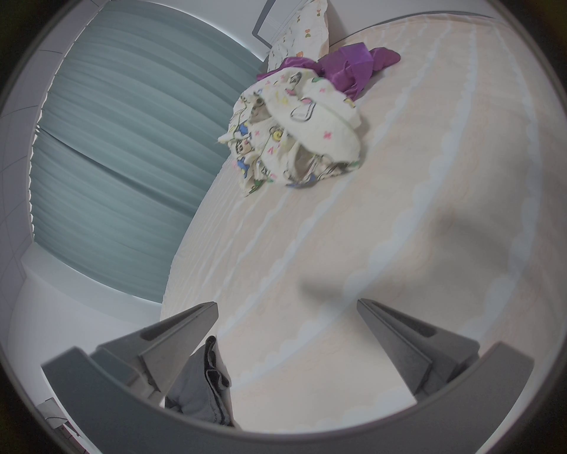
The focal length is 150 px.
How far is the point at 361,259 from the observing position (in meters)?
0.106

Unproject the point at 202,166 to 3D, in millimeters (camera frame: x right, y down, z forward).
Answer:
(-751, -571, 1276)

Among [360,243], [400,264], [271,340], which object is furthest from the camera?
[271,340]

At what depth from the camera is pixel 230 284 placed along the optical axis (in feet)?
0.775

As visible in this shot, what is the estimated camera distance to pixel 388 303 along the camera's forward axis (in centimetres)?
8.0

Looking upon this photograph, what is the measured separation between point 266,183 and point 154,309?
108.29 inches

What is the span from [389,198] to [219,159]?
1.512 meters

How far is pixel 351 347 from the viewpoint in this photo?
8.3 centimetres

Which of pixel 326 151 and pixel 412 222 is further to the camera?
pixel 326 151

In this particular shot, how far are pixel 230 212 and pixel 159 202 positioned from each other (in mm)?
1420

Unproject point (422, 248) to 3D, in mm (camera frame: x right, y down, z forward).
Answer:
(89, 14, 76)

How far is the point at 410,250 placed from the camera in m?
0.082

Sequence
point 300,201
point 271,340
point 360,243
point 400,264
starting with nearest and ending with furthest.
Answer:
point 400,264 < point 360,243 < point 271,340 < point 300,201

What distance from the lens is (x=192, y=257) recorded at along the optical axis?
22.33 inches

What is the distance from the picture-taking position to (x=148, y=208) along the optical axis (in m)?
1.236

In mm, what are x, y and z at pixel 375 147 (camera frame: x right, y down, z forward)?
(95, -82, 132)

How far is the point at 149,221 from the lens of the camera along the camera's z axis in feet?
4.261

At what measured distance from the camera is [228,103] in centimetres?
107.8

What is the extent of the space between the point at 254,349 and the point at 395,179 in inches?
8.65

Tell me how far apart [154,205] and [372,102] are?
1.789 metres

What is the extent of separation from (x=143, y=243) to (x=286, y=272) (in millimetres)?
2012

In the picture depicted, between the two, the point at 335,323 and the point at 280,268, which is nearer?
the point at 335,323

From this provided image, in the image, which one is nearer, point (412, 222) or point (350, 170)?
point (412, 222)
